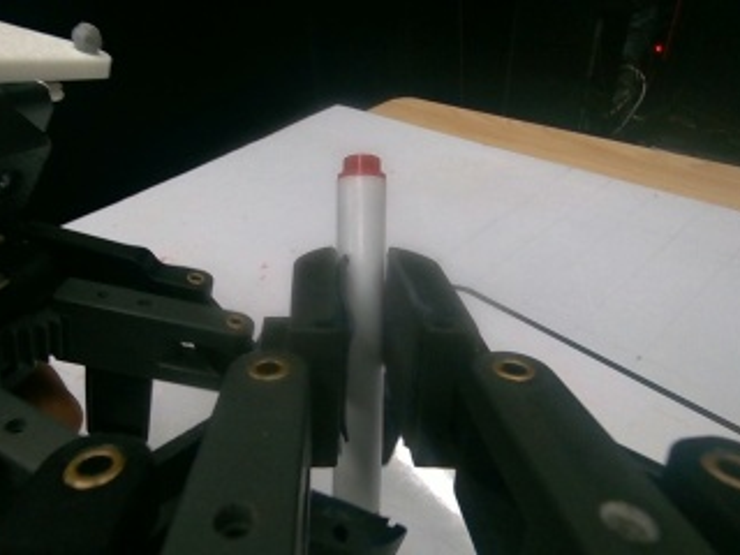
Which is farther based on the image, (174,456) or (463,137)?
(463,137)

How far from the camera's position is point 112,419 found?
0.141m

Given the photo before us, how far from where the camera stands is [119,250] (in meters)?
0.128

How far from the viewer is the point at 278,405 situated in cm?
6.1

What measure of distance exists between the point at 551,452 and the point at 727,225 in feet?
1.086

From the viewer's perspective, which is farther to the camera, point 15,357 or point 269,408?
point 15,357

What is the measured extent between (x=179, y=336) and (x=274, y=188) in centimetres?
31.0

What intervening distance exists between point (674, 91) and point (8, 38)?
1909 millimetres

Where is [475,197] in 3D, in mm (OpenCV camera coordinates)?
(75, -58, 375)

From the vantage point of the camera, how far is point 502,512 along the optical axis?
64mm

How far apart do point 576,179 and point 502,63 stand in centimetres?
109.6

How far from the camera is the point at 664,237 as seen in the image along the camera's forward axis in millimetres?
317

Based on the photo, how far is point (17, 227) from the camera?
122mm

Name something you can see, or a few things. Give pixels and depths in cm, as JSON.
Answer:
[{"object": "white marker", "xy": [359, 287], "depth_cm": 9.7}]

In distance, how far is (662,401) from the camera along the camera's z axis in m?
0.222

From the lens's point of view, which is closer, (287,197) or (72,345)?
(72,345)

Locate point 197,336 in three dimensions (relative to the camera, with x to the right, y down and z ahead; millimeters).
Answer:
(-44, 15, 125)

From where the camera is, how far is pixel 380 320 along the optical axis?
9.8cm
